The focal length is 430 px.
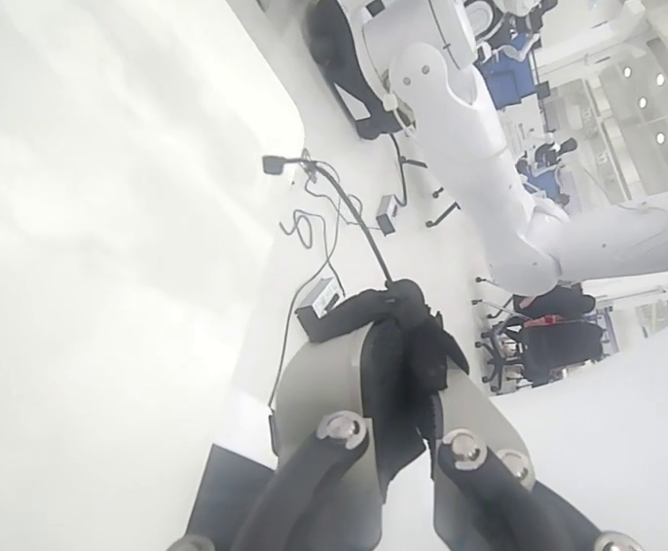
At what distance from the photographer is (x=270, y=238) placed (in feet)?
1.906

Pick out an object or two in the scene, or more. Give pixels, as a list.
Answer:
- black zip tie (371,238)

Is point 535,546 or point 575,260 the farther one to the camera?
point 575,260

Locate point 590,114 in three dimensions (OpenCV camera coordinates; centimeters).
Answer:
(327.3, -201.6, 532.0)

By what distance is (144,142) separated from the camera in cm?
46.6

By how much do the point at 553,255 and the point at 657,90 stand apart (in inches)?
239.31

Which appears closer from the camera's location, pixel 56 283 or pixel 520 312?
pixel 56 283

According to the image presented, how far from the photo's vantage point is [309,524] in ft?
0.227

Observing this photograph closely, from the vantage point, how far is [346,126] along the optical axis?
2.576 metres

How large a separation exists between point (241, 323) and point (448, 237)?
11.695 ft

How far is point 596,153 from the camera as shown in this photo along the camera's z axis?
203.23 inches

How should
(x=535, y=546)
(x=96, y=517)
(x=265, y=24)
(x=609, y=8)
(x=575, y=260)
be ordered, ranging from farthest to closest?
(x=609, y=8) → (x=265, y=24) → (x=575, y=260) → (x=96, y=517) → (x=535, y=546)

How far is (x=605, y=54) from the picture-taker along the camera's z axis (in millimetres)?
5291

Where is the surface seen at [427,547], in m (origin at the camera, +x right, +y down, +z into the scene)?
(0.075, 0.220, 0.314)

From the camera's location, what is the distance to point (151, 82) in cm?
49.8

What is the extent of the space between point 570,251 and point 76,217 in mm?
507

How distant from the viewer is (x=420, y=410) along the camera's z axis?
10.6 cm

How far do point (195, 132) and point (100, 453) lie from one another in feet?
1.113
